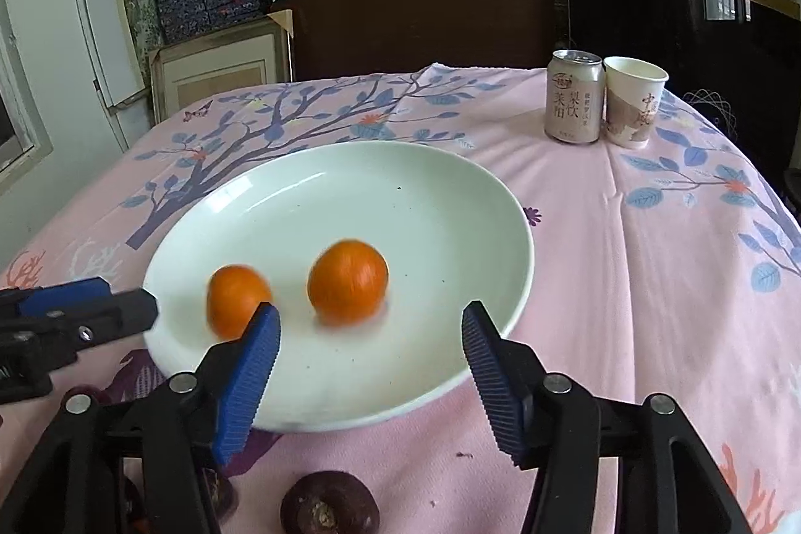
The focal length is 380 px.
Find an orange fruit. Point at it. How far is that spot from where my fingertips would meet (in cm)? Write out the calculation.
Where the fingertips would meet: pixel (376, 318), depth ≈ 12.9 cm
Orange fruit: pixel (347, 278), depth ≈ 19.9 cm
Ahead = object depth − fingertip depth = 19.9 − 12.9 = 7.0 cm
Right of the fingertips ≈ -1.5 cm
Down from the fingertips ≈ -0.2 cm
Total distance = √(ahead² + right² + down²) = √(7.0² + (-1.5)² + (-0.2)²) = 7.2 cm
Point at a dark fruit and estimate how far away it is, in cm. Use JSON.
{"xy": [330, 512], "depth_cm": 12.0}
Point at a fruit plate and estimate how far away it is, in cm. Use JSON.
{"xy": [450, 233], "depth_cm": 26.4}
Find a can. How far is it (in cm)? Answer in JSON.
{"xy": [574, 88], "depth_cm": 32.3}
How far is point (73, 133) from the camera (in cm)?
104.2
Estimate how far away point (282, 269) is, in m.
0.27
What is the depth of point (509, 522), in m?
0.12
